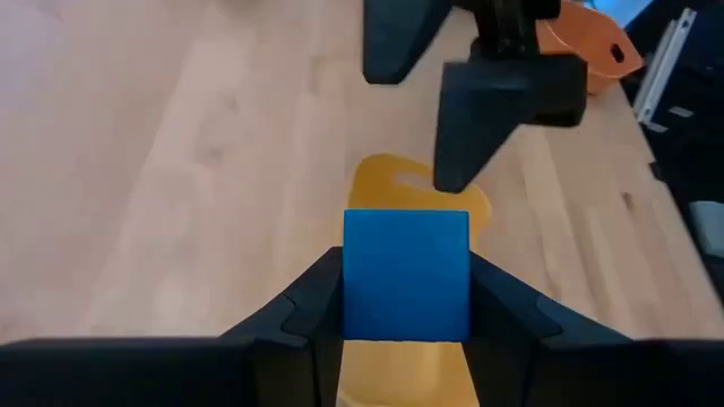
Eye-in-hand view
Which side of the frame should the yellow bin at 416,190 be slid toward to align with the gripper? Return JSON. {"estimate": "left"}
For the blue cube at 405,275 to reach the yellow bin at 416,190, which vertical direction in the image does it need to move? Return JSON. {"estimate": "up"}
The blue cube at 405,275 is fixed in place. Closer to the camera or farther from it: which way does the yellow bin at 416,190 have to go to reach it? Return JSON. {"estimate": "closer"}
